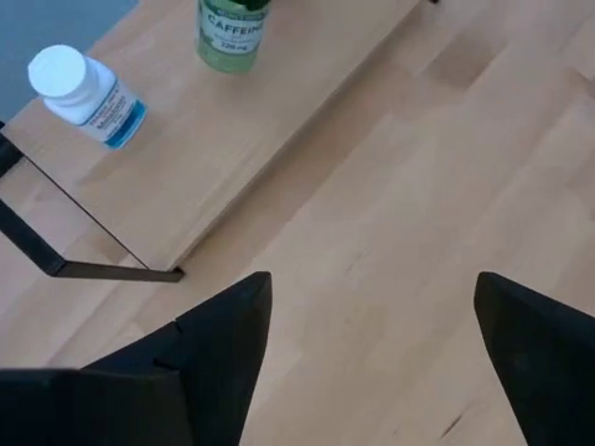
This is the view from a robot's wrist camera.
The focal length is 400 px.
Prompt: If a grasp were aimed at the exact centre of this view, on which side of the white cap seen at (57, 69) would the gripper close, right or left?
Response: Right

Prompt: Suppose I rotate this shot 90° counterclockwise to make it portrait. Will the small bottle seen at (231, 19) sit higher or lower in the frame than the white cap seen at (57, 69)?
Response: Higher

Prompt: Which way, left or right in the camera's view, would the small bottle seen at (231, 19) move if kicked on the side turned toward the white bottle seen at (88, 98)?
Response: Right

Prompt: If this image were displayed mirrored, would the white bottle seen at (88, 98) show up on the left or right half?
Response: Right

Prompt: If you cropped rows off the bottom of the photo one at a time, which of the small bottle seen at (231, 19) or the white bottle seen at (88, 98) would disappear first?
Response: The white bottle

